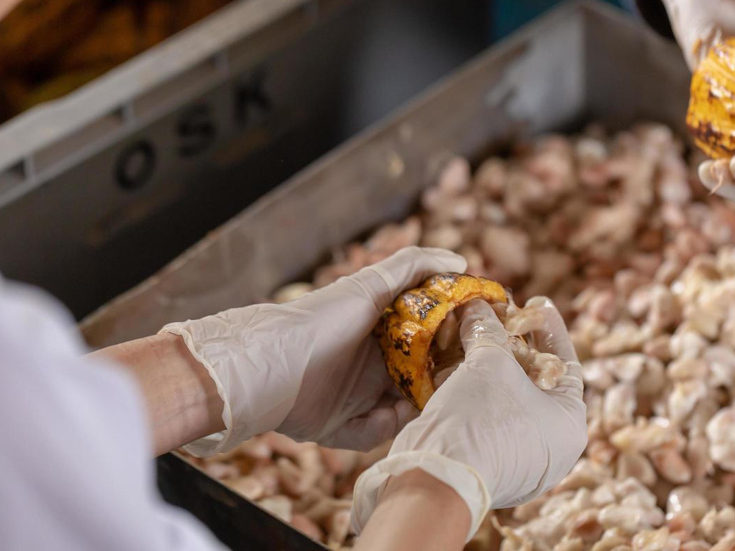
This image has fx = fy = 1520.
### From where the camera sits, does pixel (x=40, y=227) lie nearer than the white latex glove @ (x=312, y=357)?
no

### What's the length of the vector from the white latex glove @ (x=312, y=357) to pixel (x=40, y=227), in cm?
35.5 cm

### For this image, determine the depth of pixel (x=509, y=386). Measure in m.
0.766 m

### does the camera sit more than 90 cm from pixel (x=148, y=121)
yes

